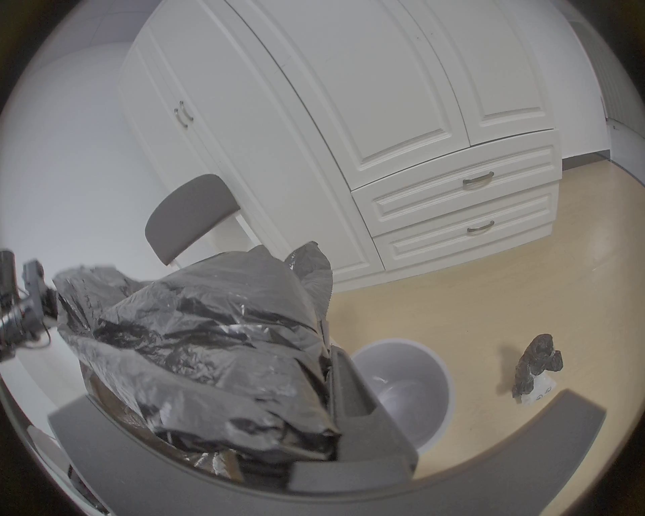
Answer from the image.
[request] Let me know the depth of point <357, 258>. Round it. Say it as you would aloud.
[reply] Seventy-one centimetres
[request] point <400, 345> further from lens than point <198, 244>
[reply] No
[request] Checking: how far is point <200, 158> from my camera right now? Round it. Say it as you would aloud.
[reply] Fifty-six centimetres
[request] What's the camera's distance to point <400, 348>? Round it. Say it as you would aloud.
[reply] Thirty-two centimetres
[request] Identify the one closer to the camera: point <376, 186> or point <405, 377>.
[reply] Point <405, 377>
